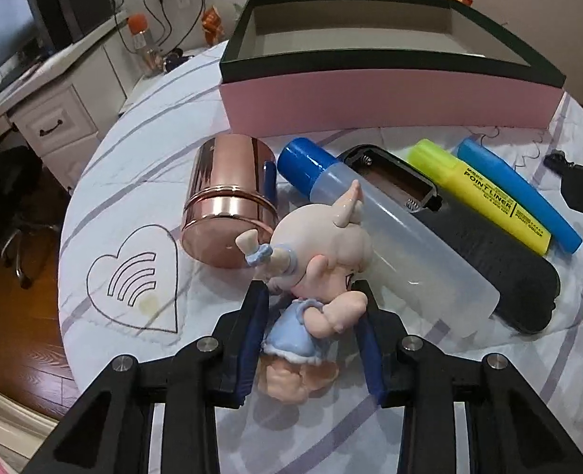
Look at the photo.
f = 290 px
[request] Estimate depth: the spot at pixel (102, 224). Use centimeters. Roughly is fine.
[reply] 16 centimeters.
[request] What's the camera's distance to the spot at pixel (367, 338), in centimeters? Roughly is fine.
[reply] 9 centimeters.
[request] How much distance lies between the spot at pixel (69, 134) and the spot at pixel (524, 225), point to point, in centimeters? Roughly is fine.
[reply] 100 centimeters.
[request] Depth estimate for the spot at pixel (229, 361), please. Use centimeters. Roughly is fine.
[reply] 7 centimeters.
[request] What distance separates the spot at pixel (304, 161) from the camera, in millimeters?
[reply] 133 millimeters.
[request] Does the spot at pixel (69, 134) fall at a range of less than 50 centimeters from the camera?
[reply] Nope.
